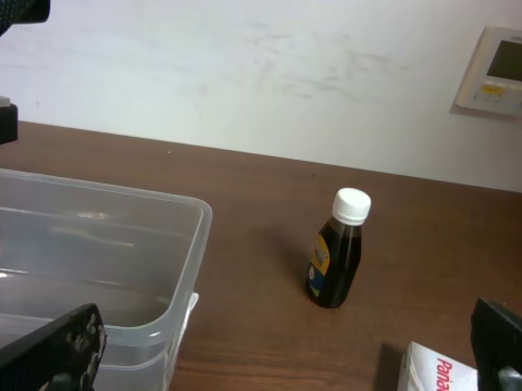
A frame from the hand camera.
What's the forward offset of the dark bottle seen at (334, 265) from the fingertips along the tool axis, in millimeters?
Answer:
187 mm.
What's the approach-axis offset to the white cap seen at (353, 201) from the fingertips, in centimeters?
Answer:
19.4 cm.
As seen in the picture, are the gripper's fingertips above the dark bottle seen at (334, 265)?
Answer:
Nope.
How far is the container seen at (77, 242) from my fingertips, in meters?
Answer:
0.261 m.
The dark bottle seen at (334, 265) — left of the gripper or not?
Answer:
Nope.
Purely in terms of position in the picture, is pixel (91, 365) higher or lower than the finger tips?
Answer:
Lower.
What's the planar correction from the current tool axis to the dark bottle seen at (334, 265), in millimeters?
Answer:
Right by 52 mm, down by 116 mm.
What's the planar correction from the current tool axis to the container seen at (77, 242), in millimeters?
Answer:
Left by 167 mm, down by 89 mm.
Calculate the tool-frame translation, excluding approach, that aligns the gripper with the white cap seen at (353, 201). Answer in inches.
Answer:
Right by 2.6 in, down by 2.2 in.
